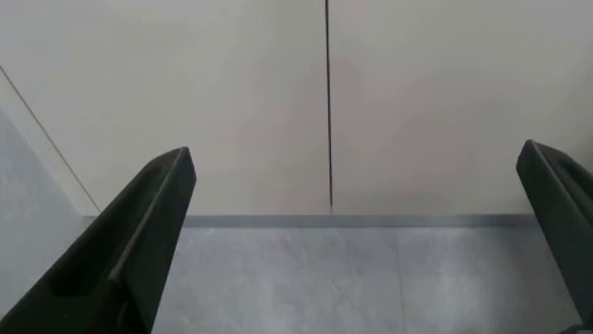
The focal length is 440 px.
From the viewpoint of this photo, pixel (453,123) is 600 mm away.
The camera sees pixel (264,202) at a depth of 765 mm.
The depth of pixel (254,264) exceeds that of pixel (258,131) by 249 mm.
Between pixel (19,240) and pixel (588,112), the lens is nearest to pixel (588,112).
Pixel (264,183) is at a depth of 726 mm.
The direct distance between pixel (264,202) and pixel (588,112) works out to 510 mm.
